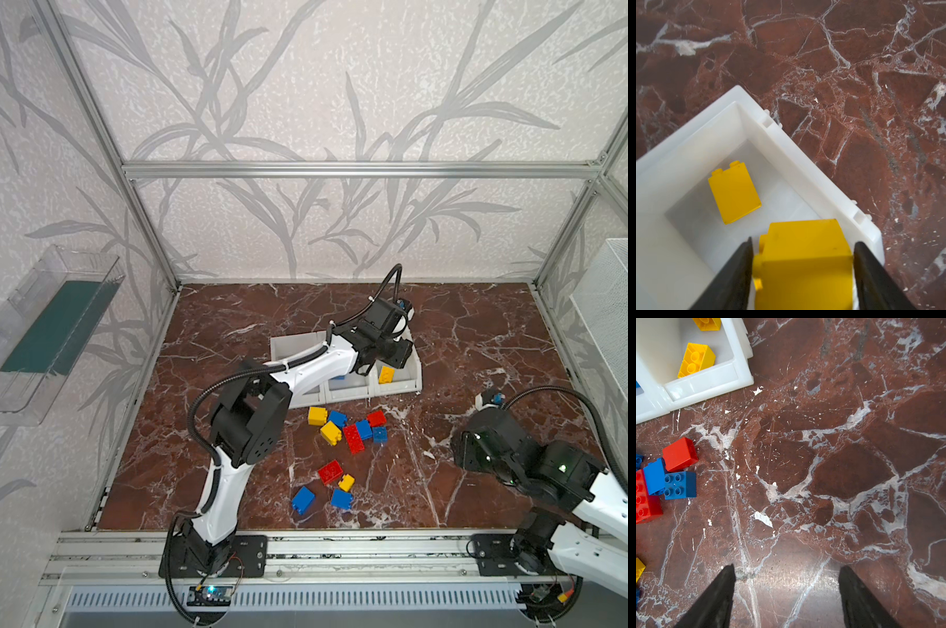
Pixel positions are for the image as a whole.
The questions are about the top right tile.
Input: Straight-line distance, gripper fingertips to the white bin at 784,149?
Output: Something like 6.3 cm.
